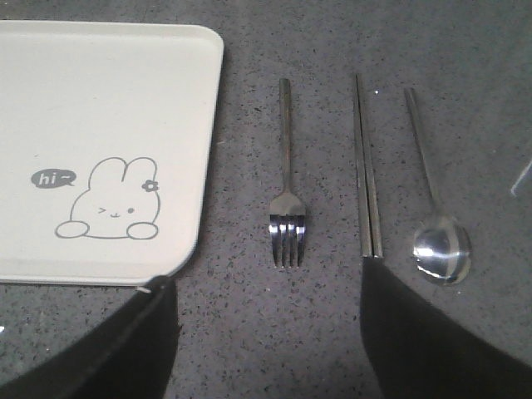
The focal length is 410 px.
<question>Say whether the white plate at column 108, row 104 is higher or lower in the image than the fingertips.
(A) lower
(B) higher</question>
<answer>(B)</answer>
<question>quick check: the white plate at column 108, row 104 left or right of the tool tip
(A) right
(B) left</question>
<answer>(B)</answer>
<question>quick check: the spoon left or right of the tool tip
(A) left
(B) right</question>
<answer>(B)</answer>
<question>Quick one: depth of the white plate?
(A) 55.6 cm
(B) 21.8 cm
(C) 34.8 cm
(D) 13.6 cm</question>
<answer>(C)</answer>
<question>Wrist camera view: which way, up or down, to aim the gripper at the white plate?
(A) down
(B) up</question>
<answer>(B)</answer>
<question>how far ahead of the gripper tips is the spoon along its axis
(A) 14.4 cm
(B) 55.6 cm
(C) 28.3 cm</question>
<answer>(A)</answer>
